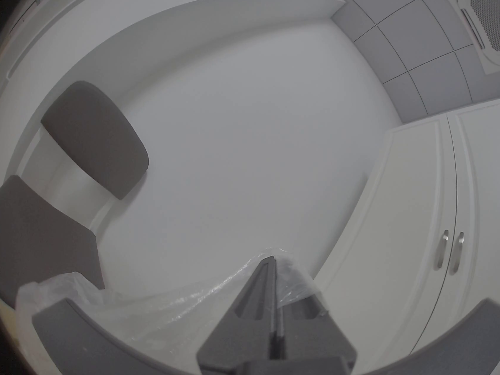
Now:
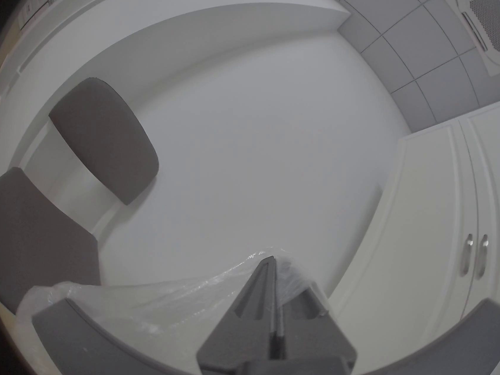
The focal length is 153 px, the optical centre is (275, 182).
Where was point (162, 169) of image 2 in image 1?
[152, 164]
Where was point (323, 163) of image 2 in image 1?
[308, 154]
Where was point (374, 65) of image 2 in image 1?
[367, 55]
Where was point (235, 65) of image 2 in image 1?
[222, 56]
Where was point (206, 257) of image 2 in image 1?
[197, 246]
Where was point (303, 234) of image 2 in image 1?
[289, 222]
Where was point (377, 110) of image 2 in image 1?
[368, 101]
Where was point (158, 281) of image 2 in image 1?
[153, 270]
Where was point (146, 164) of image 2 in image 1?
[137, 160]
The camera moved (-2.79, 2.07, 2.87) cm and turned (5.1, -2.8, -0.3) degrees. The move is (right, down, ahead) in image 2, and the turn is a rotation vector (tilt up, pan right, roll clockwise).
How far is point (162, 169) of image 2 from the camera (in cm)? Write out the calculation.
Same point in image 1: (152, 164)
Lens distortion: too large to triangulate
Depth ≈ 47.2 cm
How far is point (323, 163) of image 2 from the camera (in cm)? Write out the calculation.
Same point in image 1: (308, 154)
Lens distortion: small
Corrected for the turn = (308, 154) rotated by (-5.1, 2.8, 0.3) degrees = (316, 168)
Disparity in x = 316 - 323 = -7 px, too small to triangulate
Depth ≈ 76.2 cm
